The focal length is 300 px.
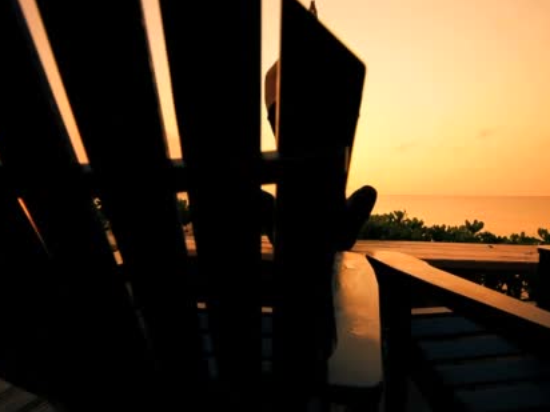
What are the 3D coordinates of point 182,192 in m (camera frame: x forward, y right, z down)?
(0.53, -0.17, -0.02)

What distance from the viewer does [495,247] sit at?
339cm

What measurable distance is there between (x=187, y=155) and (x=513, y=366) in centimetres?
156

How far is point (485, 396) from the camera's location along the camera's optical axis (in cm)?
107

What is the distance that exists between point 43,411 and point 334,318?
1.80 m

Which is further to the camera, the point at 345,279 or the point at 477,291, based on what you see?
the point at 345,279

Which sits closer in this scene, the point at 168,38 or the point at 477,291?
the point at 168,38

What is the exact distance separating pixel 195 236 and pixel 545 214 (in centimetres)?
6901

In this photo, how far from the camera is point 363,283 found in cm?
108

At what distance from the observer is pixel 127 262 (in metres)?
0.58

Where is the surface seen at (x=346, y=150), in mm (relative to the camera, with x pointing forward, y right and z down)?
(496, 121, -95)

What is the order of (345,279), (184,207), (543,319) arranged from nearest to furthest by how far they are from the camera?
(543,319), (345,279), (184,207)

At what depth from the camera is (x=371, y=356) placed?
664mm

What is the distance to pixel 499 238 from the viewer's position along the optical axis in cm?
404

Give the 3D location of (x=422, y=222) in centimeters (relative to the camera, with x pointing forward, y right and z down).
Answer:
(428, 216, 23)

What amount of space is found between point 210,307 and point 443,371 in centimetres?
111

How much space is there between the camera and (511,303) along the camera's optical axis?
2.62 ft

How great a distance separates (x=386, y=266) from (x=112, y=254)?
0.97 meters

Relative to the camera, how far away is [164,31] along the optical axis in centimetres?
44

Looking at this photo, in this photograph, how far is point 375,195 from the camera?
3.57ft

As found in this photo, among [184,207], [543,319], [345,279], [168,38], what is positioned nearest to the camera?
[168,38]

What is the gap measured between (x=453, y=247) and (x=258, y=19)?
3671mm
